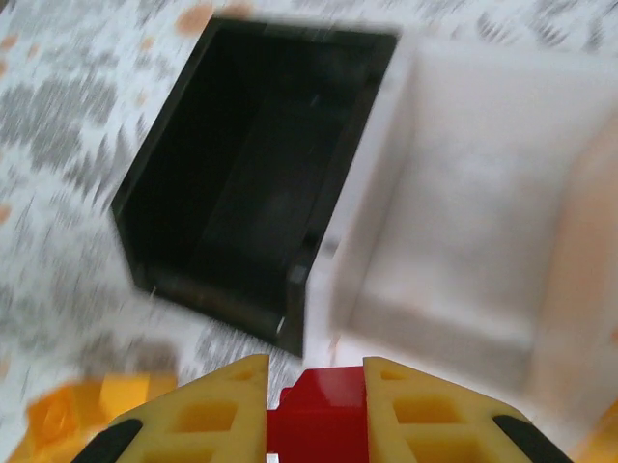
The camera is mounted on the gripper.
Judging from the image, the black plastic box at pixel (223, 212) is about 0.174 meters long.
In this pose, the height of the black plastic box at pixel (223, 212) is 0.079 meters.
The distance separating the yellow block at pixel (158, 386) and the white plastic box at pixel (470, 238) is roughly 0.208 meters.
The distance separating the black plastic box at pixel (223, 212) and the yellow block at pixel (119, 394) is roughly 0.133 meters.
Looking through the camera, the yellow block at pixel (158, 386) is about 0.224 meters away.
